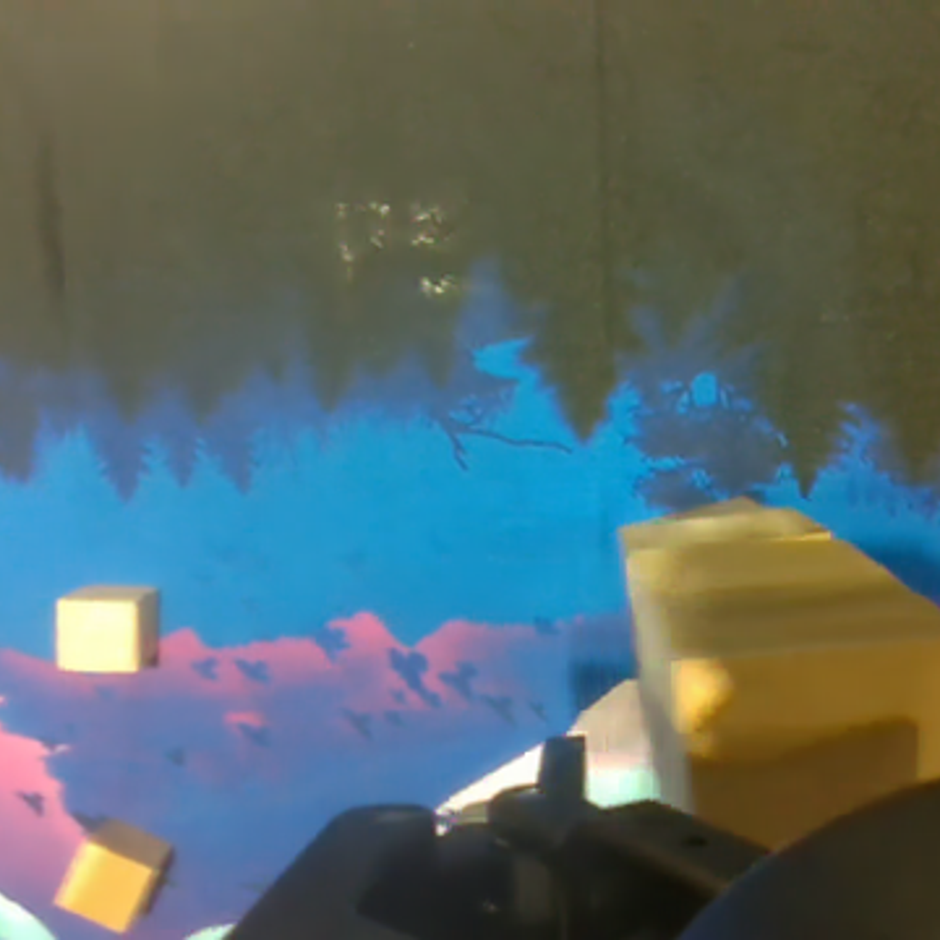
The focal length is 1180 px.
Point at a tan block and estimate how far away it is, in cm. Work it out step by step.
Pixel: (124, 860)
Opposite edges: (73, 857), (154, 893)
Apparent size = √((154 − 73)² + (893 − 857)²) = 89 px
Real size ≈ 3.6 cm
Depth = focal length × real size ÷ apparent size = 1180 × 3.6 ÷ 89 = 47.7 cm
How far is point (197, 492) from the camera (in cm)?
50.0
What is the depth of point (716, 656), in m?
0.216
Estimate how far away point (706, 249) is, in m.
0.501
